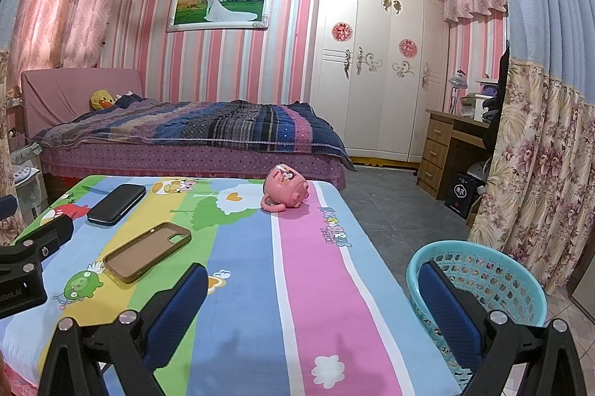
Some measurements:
After an up-down flip of the picture, where would the pink mug at (x=286, y=187) sit relative to the white wardrobe at (x=381, y=37): left or right?
A) right
B) left
B

A point one quarter of the way from the white wardrobe at (x=381, y=37) toward the pink mug at (x=286, y=187) lies on which side of the white wardrobe at (x=381, y=37), right or left?
A) left
B) right
A

Suppose the length of the pink mug at (x=286, y=187) minus the length of the white wardrobe at (x=381, y=37) came out below zero. Must something have gone wrong?
A) yes
B) no
B

If y coordinates were measured upward from the bottom edge of the photo, which of the white wardrobe at (x=381, y=37) or the pink mug at (x=286, y=187) would have the smaller y?
A) the pink mug
B) the white wardrobe
A

Suppose the white wardrobe at (x=381, y=37) and the pink mug at (x=286, y=187) traded containers that were each made to measure. Which would end up not fitting, the pink mug at (x=286, y=187) or the white wardrobe at (x=381, y=37)?
A) the pink mug
B) the white wardrobe
B

